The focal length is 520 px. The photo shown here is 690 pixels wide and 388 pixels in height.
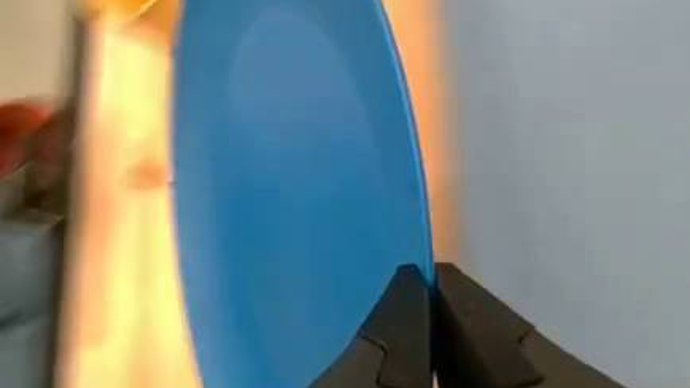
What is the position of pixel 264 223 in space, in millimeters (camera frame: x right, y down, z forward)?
(-26, 10, 174)

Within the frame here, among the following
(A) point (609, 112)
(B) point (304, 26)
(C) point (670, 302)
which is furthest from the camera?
(A) point (609, 112)

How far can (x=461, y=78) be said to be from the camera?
0.375 m

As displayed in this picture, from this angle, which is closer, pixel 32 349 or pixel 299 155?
pixel 299 155

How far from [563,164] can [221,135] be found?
0.239 m

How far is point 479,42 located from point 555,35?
5.4 cm

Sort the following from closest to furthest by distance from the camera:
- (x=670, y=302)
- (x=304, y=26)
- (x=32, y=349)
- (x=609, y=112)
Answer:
(x=304, y=26)
(x=670, y=302)
(x=609, y=112)
(x=32, y=349)

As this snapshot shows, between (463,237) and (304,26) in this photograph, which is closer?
(304,26)

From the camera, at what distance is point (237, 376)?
0.586 feet

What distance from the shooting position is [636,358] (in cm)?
28.8

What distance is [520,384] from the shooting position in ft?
0.193

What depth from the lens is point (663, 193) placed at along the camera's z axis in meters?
0.308

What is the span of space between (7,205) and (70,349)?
5.74 inches

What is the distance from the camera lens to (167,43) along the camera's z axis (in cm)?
40.8

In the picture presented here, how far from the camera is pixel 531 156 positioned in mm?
343

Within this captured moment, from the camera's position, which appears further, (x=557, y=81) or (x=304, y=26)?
(x=557, y=81)

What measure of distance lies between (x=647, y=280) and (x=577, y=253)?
4.3 cm

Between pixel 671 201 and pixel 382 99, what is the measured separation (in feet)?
0.881

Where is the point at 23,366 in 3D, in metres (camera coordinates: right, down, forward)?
(-0.272, 0.146, 0.450)

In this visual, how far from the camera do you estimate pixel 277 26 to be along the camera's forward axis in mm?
159

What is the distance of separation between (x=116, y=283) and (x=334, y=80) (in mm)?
367

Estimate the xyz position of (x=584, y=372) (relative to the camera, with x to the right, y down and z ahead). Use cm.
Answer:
(3.0, 2.2, 6.2)

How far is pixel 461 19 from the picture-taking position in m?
0.387
